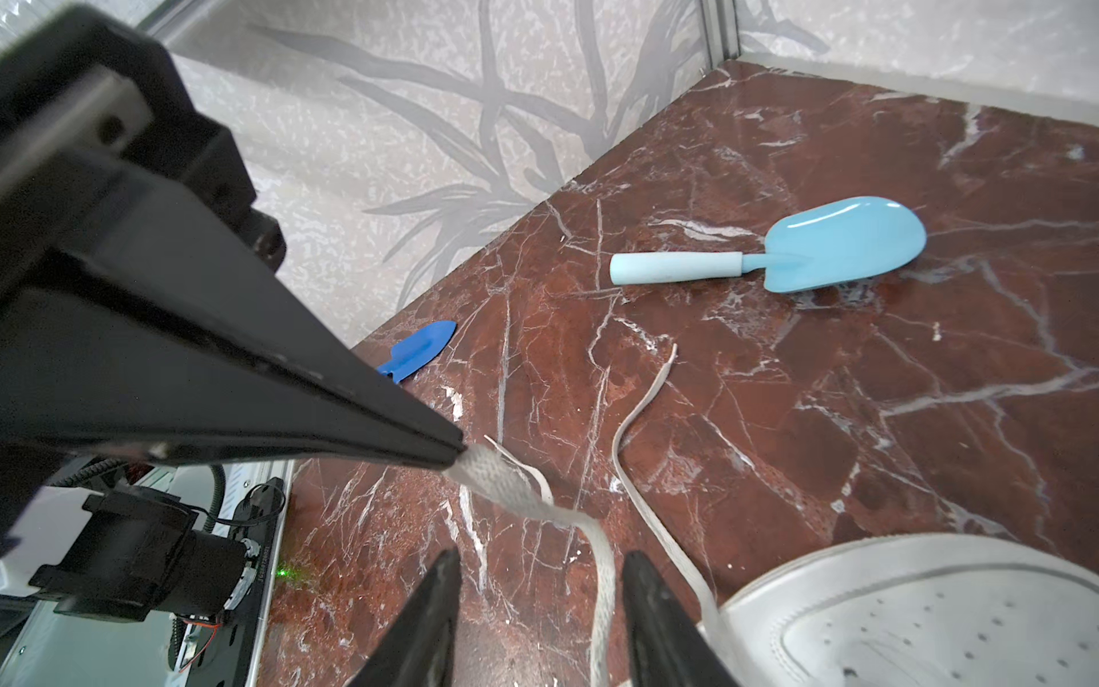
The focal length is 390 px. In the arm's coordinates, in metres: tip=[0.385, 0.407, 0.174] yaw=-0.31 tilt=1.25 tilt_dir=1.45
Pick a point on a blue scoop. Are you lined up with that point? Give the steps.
Blue scoop: at (849, 239)
Spot straight below the gripper: (679, 645)
Error right in the image ≈ 0.167 m
Error up in the image ≈ 0.196 m
Image right, in the arm's axes = (cos(yaw), sin(yaw)) = (cos(-0.31), sin(-0.31)) = (0.952, -0.305)
Image up, in the arm's axes = (-sin(yaw), cos(yaw)) = (0.305, 0.952)
Move = error right · image right + error up · image up = 0.167 · (0.952, -0.305) + 0.196 · (0.305, 0.952) = (0.219, 0.136) m
New position = tip + move = (0.385, 0.407) + (0.219, 0.136) = (0.604, 0.543) m
Length of the move = √(0.219² + 0.136²) = 0.258 m
Lined up (within 0.02 m)? 0.258 ≥ 0.02, so no
